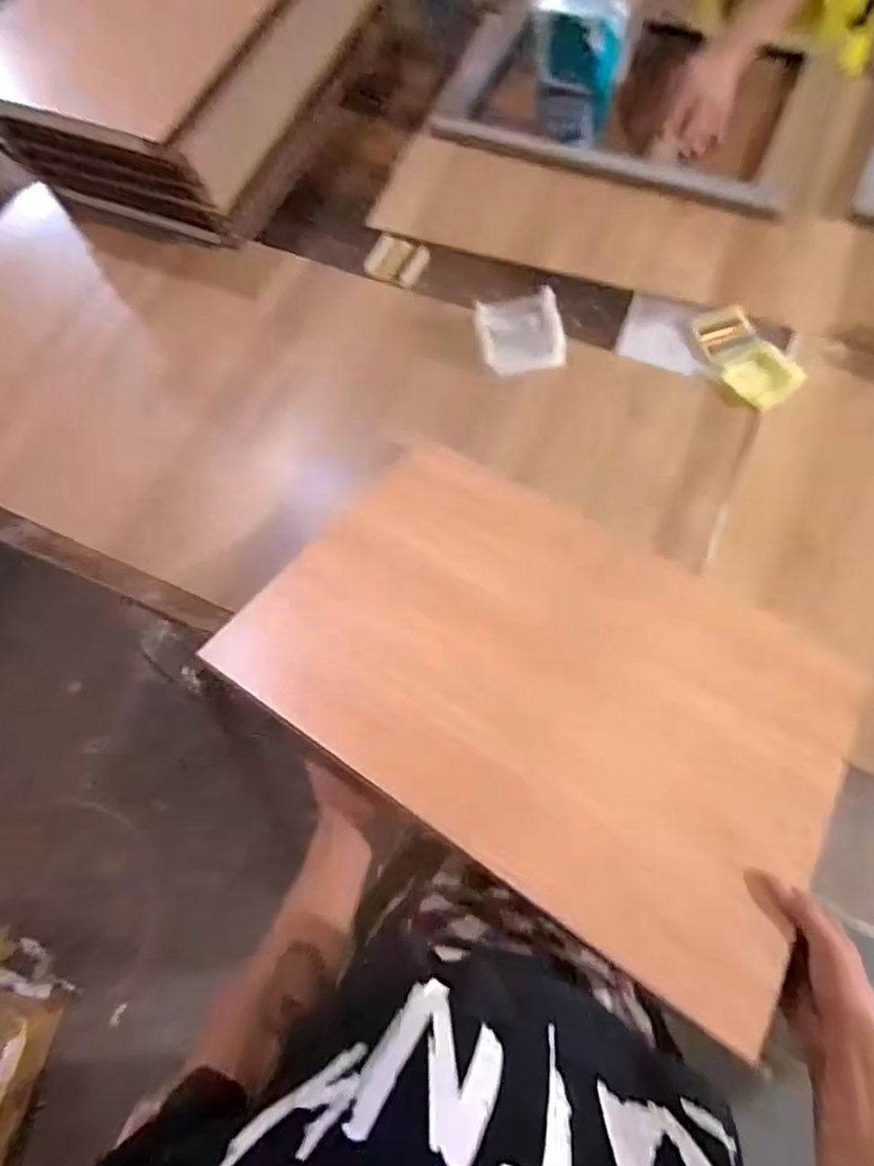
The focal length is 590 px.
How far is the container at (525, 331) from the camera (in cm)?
78.5
